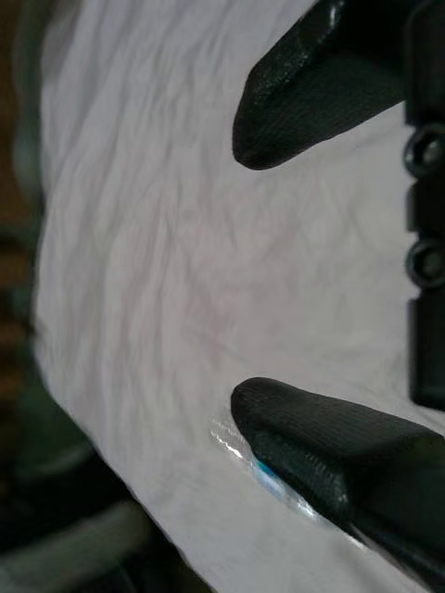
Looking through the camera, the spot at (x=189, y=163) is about 492 millimetres away.
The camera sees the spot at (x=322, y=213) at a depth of 354 millimetres.
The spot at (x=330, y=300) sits 357 millimetres from the camera.
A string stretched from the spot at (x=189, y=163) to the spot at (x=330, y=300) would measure 267 millimetres.
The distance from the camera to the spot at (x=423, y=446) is 67 millimetres.
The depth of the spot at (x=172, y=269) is 532 millimetres.
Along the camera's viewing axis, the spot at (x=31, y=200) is 875 millimetres out.
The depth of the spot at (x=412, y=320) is 55 millimetres.
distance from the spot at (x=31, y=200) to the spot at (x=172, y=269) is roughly 541 millimetres
